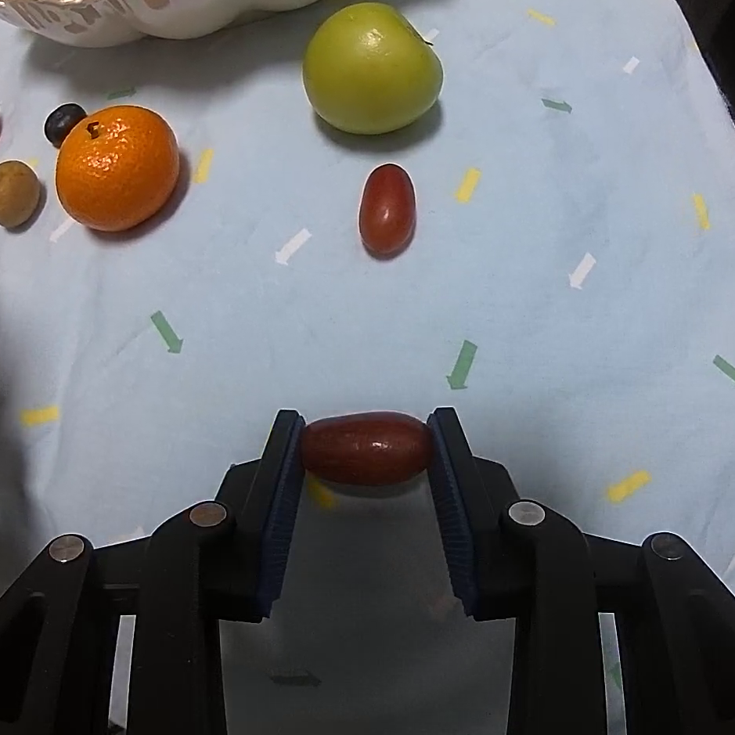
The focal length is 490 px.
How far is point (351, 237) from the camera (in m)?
0.158
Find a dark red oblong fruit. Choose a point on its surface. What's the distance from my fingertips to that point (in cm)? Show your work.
Where the fingertips would meet: at (368, 431), depth ≈ 12.9 cm
Dark red oblong fruit: at (377, 448), depth ≈ 10.6 cm
Ahead = object depth - fingertip depth = 10.6 - 12.9 = -2.3 cm
Right of the fingertips ≈ 0.2 cm
Down from the fingertips ≈ -0.3 cm
Total distance = √(ahead² + right² + down²) = √((-2.3)² + 0.2² + (-0.3)²) = 2.3 cm
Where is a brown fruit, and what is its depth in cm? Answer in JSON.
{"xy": [12, 186], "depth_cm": 15.1}
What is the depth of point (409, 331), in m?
0.146
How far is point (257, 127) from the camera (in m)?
0.176
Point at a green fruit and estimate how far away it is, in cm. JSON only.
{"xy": [372, 77], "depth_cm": 14.0}
